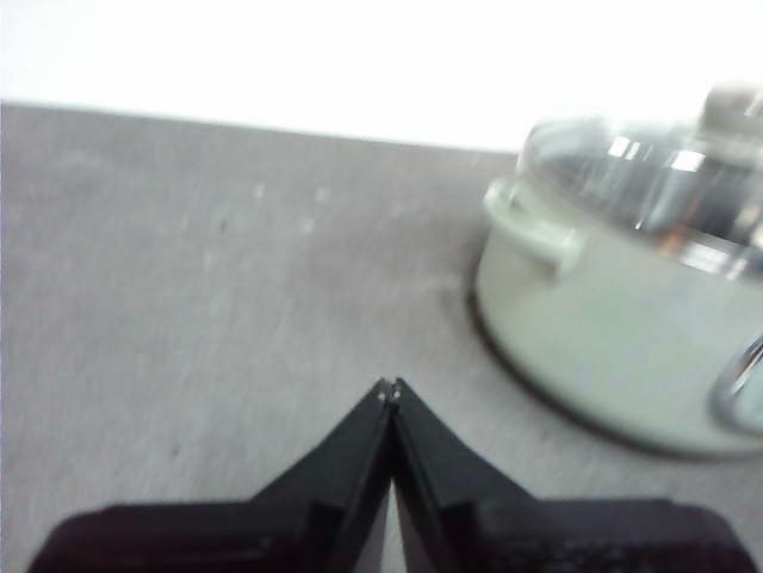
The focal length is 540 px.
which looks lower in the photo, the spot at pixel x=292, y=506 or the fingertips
the spot at pixel x=292, y=506
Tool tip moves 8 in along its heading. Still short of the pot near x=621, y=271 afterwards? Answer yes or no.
no
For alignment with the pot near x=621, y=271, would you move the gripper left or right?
right
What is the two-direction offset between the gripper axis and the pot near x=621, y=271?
right 4.8 in / down 0.8 in
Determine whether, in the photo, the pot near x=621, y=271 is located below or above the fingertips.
above
